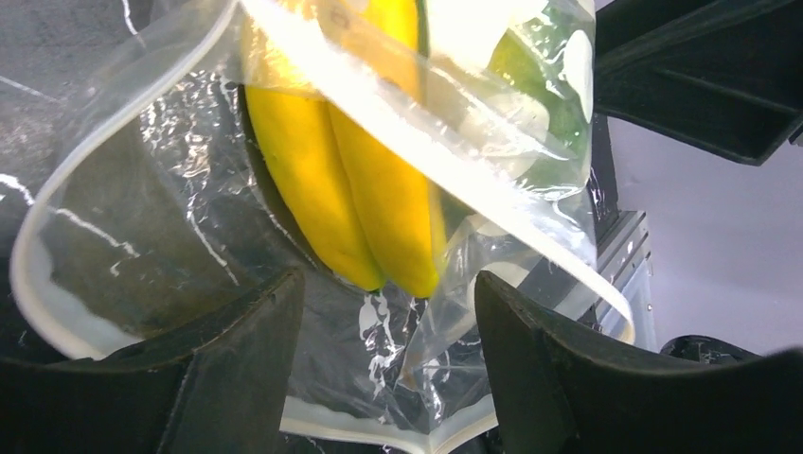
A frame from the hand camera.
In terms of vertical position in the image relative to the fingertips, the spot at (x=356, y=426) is further down.
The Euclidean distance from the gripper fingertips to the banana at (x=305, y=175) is 2 inches.
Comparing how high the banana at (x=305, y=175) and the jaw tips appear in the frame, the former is higher.
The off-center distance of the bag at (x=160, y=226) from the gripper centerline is 3 inches left.
